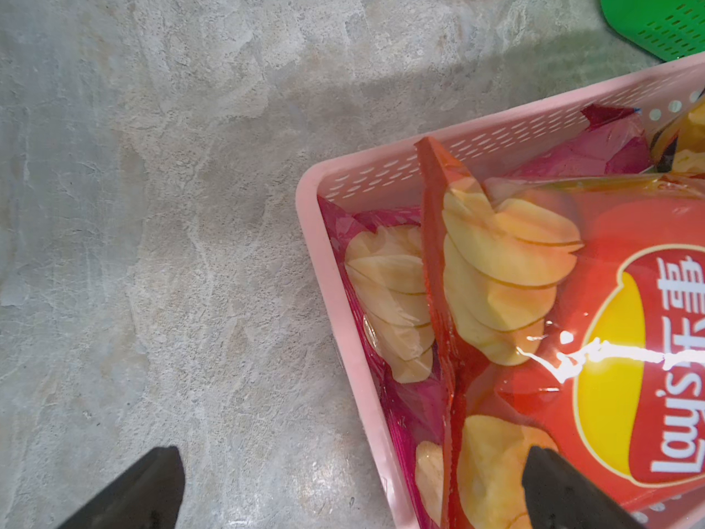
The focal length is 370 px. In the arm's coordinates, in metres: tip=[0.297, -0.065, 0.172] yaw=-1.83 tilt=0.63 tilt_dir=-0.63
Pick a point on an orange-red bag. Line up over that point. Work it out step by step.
Orange-red bag: pixel (670, 333)
Where the gripper would land: (295, 357)
Offset right in the image: about 0.109 m
Offset up in the image: about 0.027 m
Image right, in the arm's axes = (cos(yaw), sin(yaw)) = (cos(-1.83), sin(-1.83)) = (-0.256, -0.967)
Image up, in the arm's axes = (-sin(yaw), cos(yaw)) = (0.967, -0.256)
Move = offset right * image right + offset up * image up = 0.109 * (-0.256, -0.967) + 0.027 * (0.967, -0.256) = (-0.002, -0.112) m
Target = tip + move = (0.297, -0.065) + (-0.002, -0.112) = (0.295, -0.177) m
Distance to move = sqrt((-0.002)^2 + (-0.112)^2) = 0.112 m
Lined up before the move (within 0.02 m)? 0.112 >= 0.02, so no
